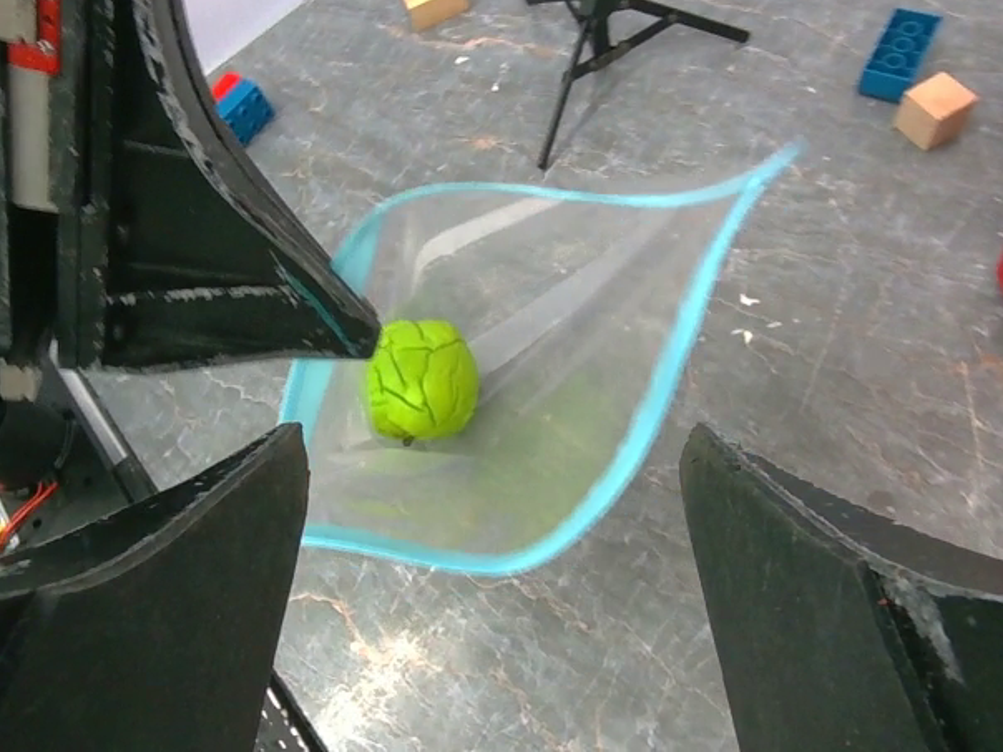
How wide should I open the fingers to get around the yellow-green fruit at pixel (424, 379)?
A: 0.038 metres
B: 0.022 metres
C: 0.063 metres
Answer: C: 0.063 metres
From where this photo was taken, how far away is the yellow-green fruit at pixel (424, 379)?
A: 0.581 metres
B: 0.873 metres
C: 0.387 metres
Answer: C: 0.387 metres
